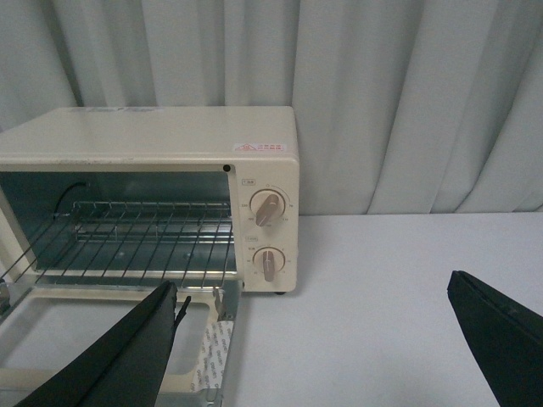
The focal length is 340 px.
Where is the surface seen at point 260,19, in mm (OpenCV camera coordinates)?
(-14, -246, 440)

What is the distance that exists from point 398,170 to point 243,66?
292 millimetres

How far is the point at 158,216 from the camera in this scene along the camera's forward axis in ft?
1.726

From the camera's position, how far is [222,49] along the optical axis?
0.465m

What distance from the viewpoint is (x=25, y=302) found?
0.436 m

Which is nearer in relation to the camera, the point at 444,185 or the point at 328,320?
the point at 328,320

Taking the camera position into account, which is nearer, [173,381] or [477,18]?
[173,381]

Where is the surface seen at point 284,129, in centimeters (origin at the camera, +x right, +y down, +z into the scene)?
(1.5, -9.3, 40.2)

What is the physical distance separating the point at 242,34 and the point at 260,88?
7.8 cm

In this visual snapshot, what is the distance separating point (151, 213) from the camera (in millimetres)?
538

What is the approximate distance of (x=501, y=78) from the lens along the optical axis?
0.483 m

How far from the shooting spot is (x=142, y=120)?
0.442 meters

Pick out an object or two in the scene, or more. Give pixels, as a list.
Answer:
- oven (153,136)

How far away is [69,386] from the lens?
0.205ft

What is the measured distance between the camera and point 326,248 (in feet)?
1.787

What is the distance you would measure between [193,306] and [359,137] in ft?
1.151

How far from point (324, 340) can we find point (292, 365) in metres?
0.051
